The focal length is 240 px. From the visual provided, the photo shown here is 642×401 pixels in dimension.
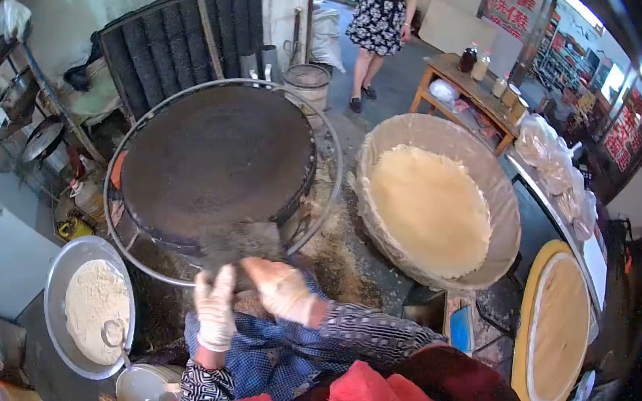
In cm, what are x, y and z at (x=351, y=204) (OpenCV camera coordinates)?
(15.6, 2.2, 123.8)

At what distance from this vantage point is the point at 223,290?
1.107 feet

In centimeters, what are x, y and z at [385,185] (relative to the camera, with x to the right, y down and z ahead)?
(29.0, -6.7, 106.9)

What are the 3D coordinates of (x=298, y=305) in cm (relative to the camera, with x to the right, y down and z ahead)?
(-3.6, 18.4, 39.5)

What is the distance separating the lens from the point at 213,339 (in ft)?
0.973

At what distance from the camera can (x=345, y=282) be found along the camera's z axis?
40.97 inches

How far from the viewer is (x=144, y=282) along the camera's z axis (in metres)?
0.864

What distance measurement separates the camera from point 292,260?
3.496 ft

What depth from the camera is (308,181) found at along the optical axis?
65.4cm

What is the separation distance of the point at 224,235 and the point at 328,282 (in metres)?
0.658

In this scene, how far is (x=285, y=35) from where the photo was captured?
1.236 meters

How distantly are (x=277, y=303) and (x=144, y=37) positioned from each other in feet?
4.280

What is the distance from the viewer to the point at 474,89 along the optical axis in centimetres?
89.1

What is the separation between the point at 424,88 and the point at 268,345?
123.3cm

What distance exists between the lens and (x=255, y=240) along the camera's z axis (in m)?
0.525
